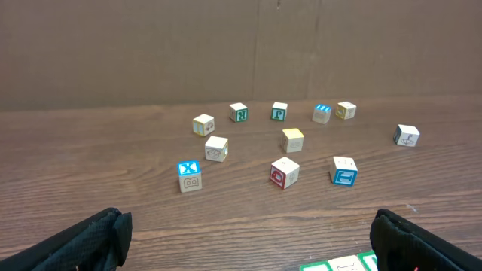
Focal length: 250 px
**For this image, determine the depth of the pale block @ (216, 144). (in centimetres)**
39.4

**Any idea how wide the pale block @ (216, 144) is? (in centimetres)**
3.6

